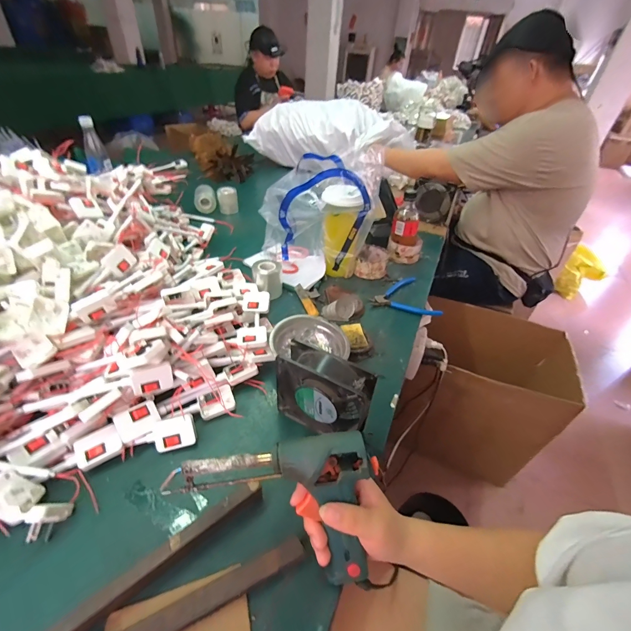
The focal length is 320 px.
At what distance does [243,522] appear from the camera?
35.6 centimetres

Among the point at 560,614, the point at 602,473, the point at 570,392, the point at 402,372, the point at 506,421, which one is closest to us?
the point at 560,614

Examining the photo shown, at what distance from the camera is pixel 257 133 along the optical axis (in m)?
1.368

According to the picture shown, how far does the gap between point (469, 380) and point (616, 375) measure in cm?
195.9

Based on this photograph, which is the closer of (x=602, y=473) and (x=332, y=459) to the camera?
(x=332, y=459)

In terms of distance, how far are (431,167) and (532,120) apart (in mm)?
299

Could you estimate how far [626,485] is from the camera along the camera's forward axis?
4.191ft

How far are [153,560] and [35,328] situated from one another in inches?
12.08

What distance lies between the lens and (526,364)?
1216 millimetres

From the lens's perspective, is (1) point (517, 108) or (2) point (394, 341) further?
(1) point (517, 108)

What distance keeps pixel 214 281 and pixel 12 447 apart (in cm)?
34.9

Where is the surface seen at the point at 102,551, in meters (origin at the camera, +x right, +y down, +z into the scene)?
(-0.217, 0.241, 0.322)

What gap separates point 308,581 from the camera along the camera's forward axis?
30.7 cm

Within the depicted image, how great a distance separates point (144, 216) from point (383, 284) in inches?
21.52

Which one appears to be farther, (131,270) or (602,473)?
(602,473)

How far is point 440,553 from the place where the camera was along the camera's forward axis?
0.330m

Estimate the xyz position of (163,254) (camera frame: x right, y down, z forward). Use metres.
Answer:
(-0.299, -0.120, 0.634)

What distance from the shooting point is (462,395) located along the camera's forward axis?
1.002 meters

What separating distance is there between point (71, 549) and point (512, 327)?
1323mm

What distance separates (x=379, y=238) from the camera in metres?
0.860

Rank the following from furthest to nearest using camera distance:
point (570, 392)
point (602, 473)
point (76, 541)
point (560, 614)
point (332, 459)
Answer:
1. point (602, 473)
2. point (570, 392)
3. point (76, 541)
4. point (332, 459)
5. point (560, 614)

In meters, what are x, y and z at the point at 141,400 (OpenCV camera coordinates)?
(-0.237, 0.116, 0.434)

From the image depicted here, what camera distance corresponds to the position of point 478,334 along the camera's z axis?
1.254 metres
